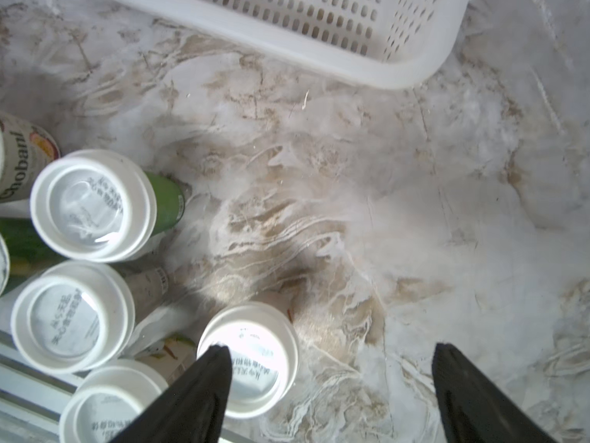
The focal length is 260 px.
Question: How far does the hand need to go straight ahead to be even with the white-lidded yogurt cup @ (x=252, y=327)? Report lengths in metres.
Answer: That'd be 0.062 m.

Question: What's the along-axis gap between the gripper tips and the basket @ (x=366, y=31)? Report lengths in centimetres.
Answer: About 22.5 cm, forward only.

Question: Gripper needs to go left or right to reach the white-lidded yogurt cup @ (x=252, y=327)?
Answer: Looks like left.

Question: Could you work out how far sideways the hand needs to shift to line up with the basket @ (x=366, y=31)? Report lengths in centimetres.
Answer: Best guess: 2.9 cm to the right.

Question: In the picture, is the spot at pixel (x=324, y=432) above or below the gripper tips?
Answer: The spot at pixel (x=324, y=432) appears below the gripper tips in the picture.

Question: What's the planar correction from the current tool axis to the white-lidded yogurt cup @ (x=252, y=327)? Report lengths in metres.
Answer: You'd move 0.056 m to the left and 0.057 m down.

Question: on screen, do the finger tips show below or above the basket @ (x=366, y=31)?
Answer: The finger tips appear below the basket @ (x=366, y=31) in the photo.

